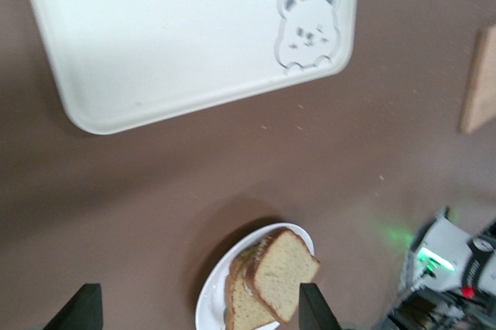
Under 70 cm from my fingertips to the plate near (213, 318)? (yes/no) Yes
